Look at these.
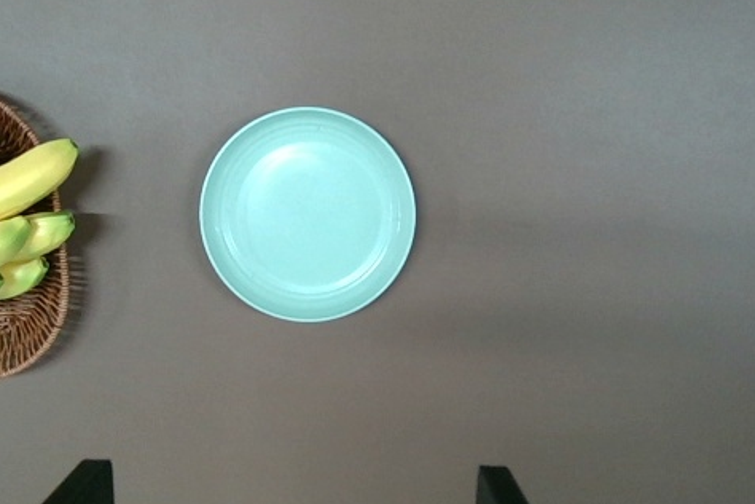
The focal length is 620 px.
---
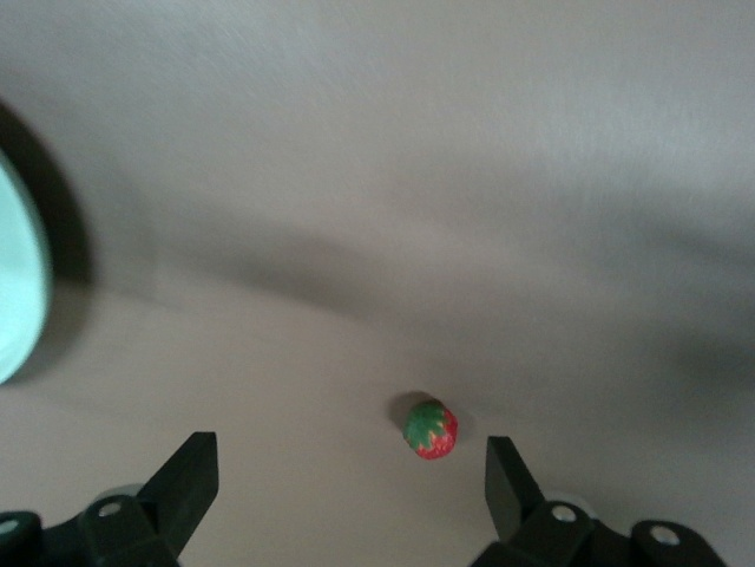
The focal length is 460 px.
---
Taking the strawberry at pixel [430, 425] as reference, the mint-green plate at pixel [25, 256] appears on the left side in the photo.
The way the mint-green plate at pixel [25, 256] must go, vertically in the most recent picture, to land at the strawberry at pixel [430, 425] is down.
